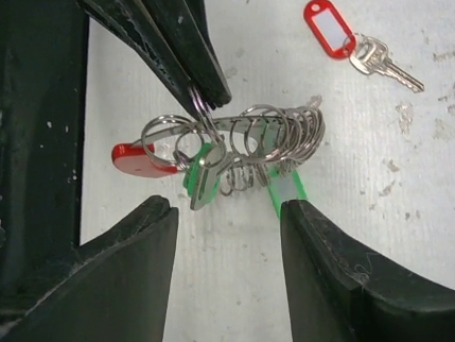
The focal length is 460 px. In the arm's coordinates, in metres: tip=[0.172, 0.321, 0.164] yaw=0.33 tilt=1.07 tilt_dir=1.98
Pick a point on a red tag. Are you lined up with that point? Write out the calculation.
Red tag: pixel (324, 20)
Where the gripper would land, going straight down: (265, 227)
Offset right in the image ~ 0.044 m
Offset up in the image ~ 0.143 m
Image right, in the arm's axes = (cos(yaw), sin(yaw)) = (cos(0.33), sin(0.33)) = (0.946, 0.324)
Image up, in the arm's axes = (-sin(yaw), cos(yaw)) = (-0.324, 0.946)
Move = offset right * image right + offset up * image up = 0.044 * (0.946, 0.324) + 0.143 * (-0.324, 0.946) = (-0.005, 0.150) m
Target = tip + move = (0.172, 0.321) + (-0.005, 0.150) = (0.167, 0.471) m
Length of the move = sqrt((-0.005)**2 + 0.150**2) = 0.150 m
Lined up (within 0.02 m)? 0.150 >= 0.02, so no
